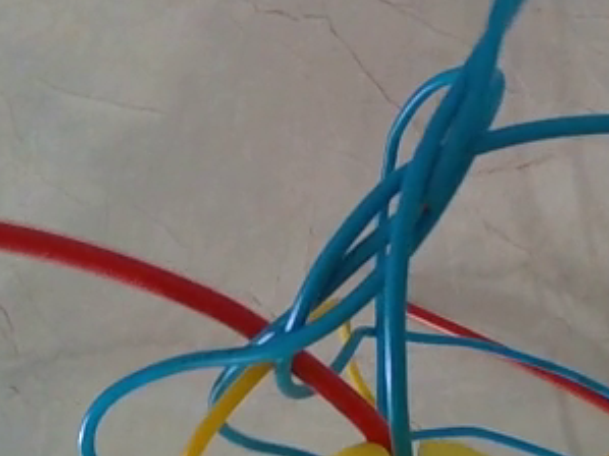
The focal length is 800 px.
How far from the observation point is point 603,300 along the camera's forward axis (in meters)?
0.173

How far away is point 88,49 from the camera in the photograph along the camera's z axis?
0.336 m

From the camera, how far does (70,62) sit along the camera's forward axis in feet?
1.120

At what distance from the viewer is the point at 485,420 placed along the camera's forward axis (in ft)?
0.597

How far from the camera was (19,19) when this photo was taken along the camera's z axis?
380 millimetres

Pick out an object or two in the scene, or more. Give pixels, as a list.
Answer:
- cables (451, 135)
- blue cable (394, 310)

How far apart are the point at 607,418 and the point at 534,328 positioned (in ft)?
0.085

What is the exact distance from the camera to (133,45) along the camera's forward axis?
317 mm

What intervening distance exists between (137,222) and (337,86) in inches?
3.39

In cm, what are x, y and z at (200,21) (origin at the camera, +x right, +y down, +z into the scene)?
(-3.7, -7.6, 29.6)

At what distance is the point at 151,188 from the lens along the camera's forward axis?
281mm

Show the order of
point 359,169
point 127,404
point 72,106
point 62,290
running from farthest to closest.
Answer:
1. point 72,106
2. point 62,290
3. point 127,404
4. point 359,169

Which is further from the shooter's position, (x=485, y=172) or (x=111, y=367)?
(x=111, y=367)

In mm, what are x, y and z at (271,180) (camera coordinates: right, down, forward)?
(-9, -15, 248)

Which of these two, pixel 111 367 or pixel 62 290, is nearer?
pixel 111 367

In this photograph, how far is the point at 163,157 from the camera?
0.283 m

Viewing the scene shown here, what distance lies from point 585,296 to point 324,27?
0.126 meters

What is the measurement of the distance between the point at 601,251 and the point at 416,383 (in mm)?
55
